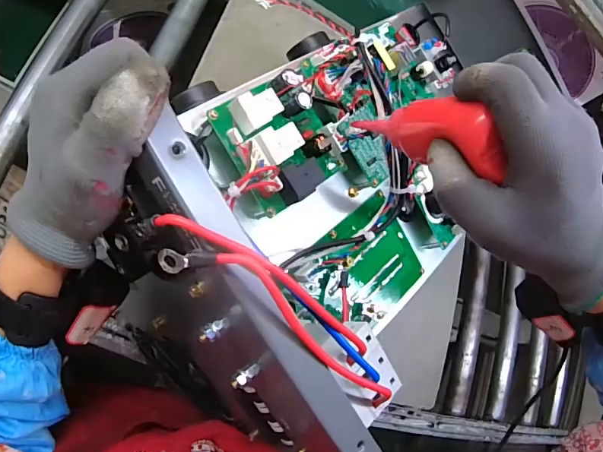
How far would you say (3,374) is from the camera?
0.723 feet

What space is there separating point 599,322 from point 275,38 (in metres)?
0.645

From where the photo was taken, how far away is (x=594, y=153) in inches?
8.23

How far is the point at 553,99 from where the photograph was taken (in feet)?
0.656

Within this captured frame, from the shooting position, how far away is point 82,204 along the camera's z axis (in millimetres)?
199

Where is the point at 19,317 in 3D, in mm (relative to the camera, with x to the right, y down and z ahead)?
(-157, 59, 229)

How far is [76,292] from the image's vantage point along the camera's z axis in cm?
26.7

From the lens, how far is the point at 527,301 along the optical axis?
29.0 cm

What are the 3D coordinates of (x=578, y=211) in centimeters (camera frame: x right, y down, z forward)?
(14.1, -0.1, 20.8)

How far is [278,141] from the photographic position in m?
0.336

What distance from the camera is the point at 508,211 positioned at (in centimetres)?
21.6

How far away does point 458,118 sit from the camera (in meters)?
0.236

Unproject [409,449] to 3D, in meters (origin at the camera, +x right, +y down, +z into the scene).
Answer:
(0.472, 0.945, 1.771)
